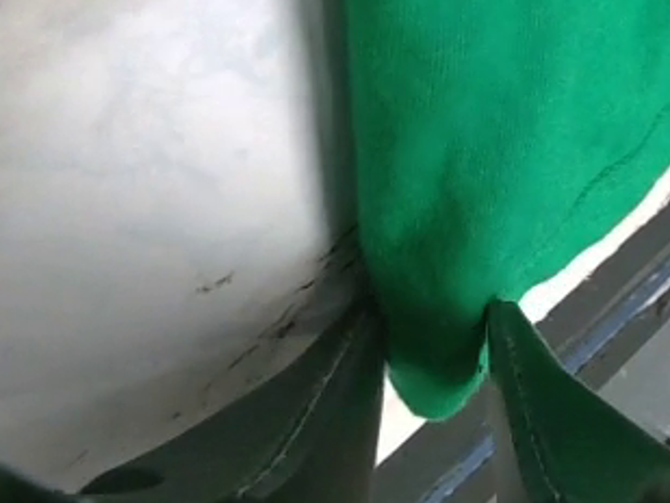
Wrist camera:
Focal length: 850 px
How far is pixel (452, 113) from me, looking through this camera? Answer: The camera is 115 millimetres from pixel (452, 113).
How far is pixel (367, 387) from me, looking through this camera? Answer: The camera is 104 millimetres from pixel (367, 387).
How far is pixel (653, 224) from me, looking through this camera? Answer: The camera is 253 millimetres from pixel (653, 224).
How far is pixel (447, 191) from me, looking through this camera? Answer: The camera is 127 millimetres from pixel (447, 191).
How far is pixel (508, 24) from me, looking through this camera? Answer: The camera is 111 millimetres from pixel (508, 24).
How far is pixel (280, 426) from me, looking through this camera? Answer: The camera is 91 millimetres from pixel (280, 426).
